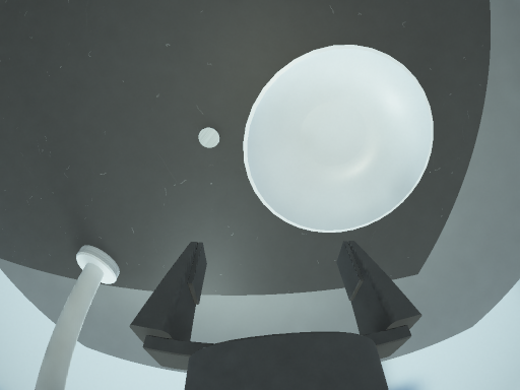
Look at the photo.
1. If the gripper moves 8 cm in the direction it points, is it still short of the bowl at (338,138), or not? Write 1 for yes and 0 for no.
1
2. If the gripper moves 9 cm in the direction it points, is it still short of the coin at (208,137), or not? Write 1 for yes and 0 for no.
1
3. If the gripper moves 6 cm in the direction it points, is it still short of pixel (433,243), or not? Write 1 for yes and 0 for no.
1
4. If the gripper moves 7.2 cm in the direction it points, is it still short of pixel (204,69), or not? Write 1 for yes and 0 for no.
1
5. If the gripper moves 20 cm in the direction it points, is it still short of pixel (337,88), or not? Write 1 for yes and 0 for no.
0
